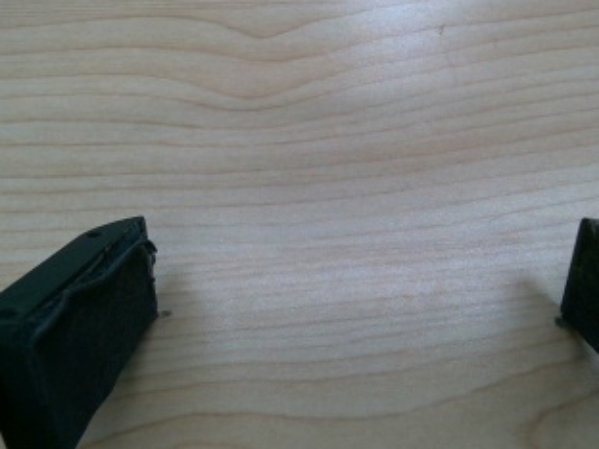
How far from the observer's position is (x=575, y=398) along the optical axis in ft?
0.284

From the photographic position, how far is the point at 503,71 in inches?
4.93

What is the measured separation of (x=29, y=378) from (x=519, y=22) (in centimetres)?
16.0

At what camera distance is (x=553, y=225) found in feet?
0.339

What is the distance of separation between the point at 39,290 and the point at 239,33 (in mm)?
105

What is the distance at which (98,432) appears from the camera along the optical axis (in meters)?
0.088

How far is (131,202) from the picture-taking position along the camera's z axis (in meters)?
0.111

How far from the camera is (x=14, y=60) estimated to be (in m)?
0.134

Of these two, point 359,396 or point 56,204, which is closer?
point 359,396

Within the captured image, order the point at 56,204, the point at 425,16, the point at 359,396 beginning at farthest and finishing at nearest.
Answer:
the point at 425,16, the point at 56,204, the point at 359,396

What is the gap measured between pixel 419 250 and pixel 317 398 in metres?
0.042

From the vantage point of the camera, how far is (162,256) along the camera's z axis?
0.342 feet

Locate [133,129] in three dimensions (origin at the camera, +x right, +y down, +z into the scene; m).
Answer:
(-0.048, -0.027, 0.121)

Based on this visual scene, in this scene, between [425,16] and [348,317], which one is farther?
[425,16]

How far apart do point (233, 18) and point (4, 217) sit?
0.091 meters

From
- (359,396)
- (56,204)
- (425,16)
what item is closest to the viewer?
(359,396)

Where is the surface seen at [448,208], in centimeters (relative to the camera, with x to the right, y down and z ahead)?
(3.9, -0.4, 10.6)

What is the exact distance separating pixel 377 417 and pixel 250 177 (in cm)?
6.6

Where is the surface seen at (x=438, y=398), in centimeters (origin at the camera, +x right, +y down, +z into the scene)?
(3.0, 3.7, 8.8)

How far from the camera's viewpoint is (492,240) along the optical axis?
102 millimetres

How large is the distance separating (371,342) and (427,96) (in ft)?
0.243

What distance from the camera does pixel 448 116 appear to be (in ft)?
0.390

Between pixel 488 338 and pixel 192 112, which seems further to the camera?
pixel 192 112
